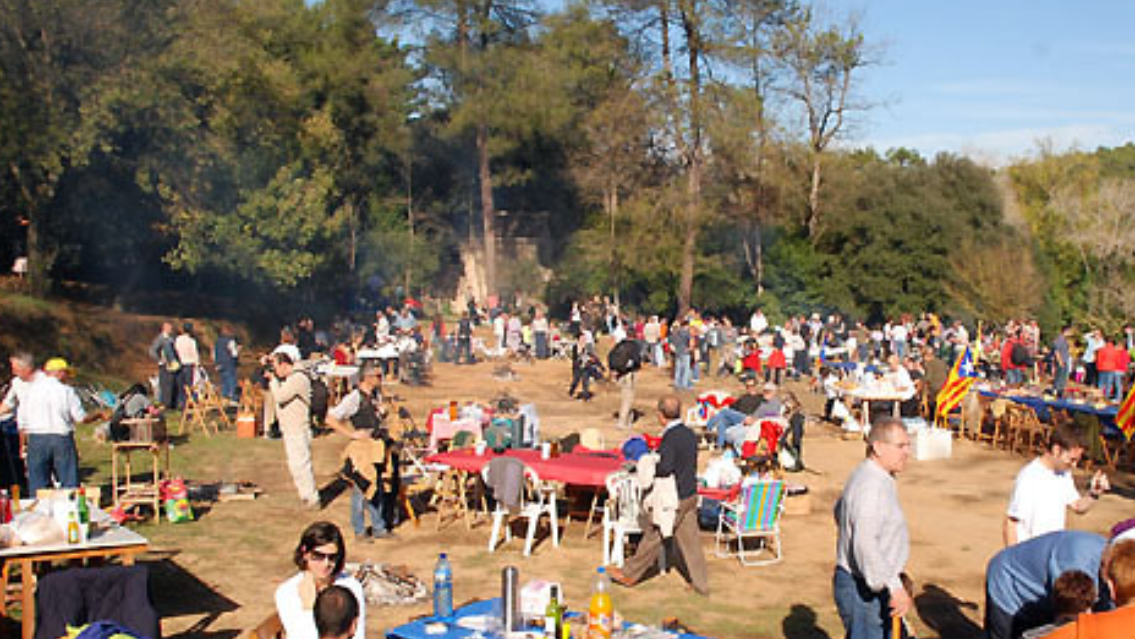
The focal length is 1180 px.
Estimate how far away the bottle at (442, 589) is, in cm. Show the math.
Edge pixels: (442, 552), (442, 619)
True size: about 32.3 cm
Size in pixels = 619 - 552 = 67 px
Distance = focal length * true size / size in pixels = 1180 * 32.3 / 67 = 568.9 cm
